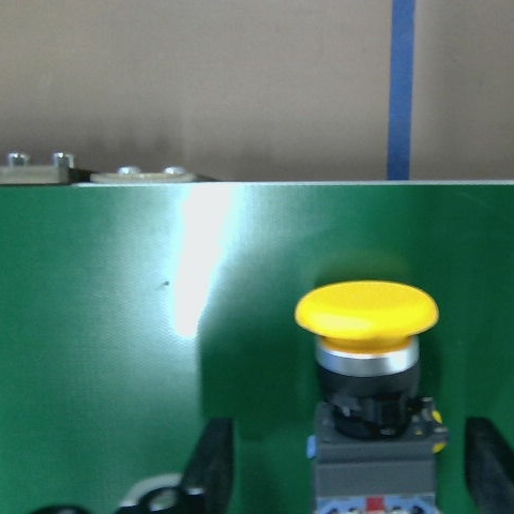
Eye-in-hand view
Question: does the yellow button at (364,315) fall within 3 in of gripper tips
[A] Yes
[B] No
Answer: A

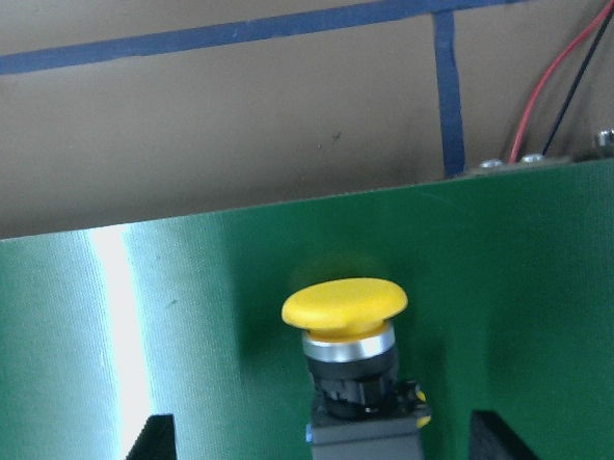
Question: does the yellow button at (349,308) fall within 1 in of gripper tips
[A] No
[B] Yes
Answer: A

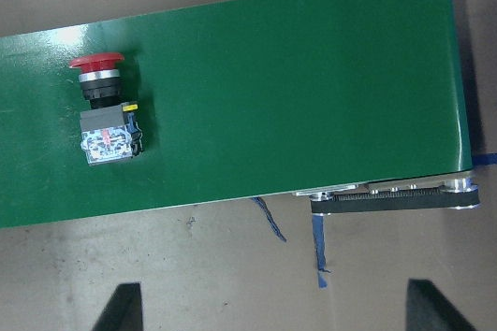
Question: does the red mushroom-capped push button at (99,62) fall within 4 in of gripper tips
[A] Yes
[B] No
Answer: B

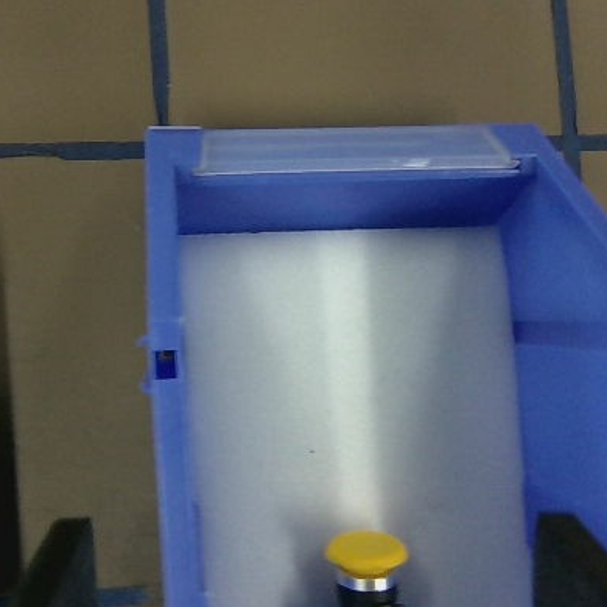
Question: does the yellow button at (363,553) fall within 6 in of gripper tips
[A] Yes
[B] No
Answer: B

